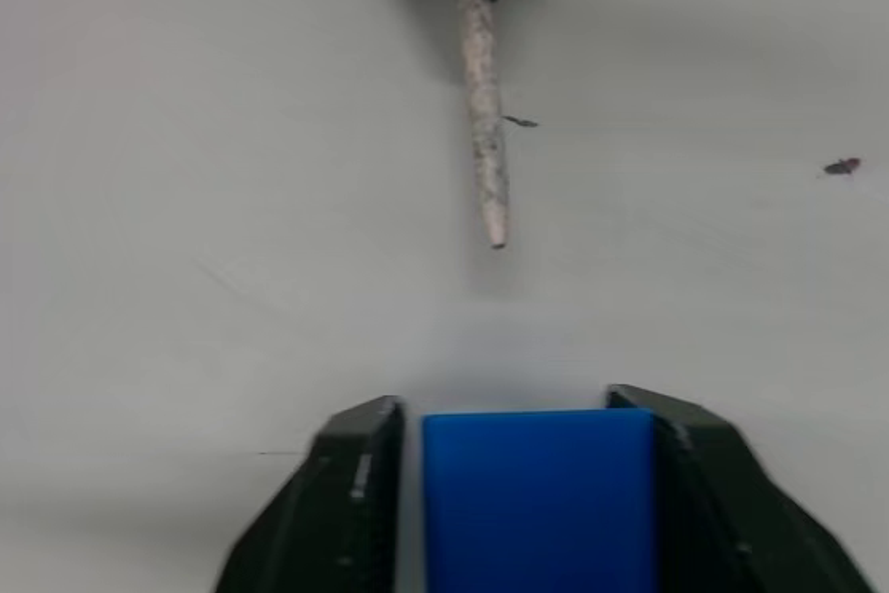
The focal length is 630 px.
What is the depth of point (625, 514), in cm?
7.9
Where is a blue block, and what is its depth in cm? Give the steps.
Pixel: (539, 533)
Edges: (427, 534), (652, 526)
Apparent span = √((652 − 427)² + (534 − 526)²) = 225 px
Physical span ≈ 2.8 cm
Depth = focal length × physical span / apparent span = 630 × 2.8 / 225 = 7.8 cm
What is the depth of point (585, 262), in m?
0.107
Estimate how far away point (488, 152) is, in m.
0.102
